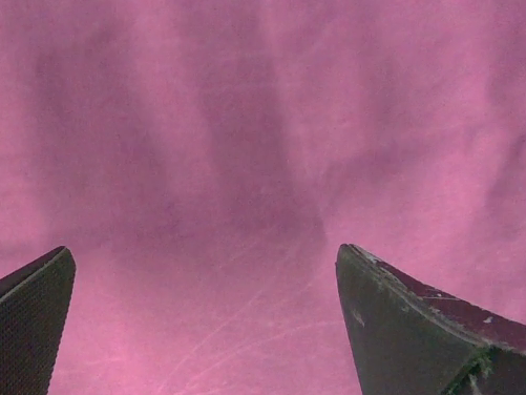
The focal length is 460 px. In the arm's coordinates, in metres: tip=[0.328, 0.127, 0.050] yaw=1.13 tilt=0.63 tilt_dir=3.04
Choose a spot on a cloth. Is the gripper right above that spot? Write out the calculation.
Cloth: pixel (225, 134)
Going straight down, the gripper lands at: (219, 222)
Offset right in the image ≈ 0.001 m
Offset up in the image ≈ 0.035 m
Image right, in the arm's axes = (cos(yaw), sin(yaw)) = (cos(1.13), sin(1.13)) = (0.427, 0.904)
Image up, in the arm's axes = (-sin(yaw), cos(yaw)) = (-0.904, 0.427)
Move = offset right · image right + offset up · image up = 0.001 · (0.427, 0.904) + 0.035 · (-0.904, 0.427) = (-0.031, 0.016) m
Target = tip + move = (0.328, 0.127) + (-0.031, 0.016) = (0.297, 0.143) m
Length of the move = √((-0.031)² + 0.016²) = 0.035 m
Lined up (within 0.02 m)? 0.035 ≥ 0.02, so no
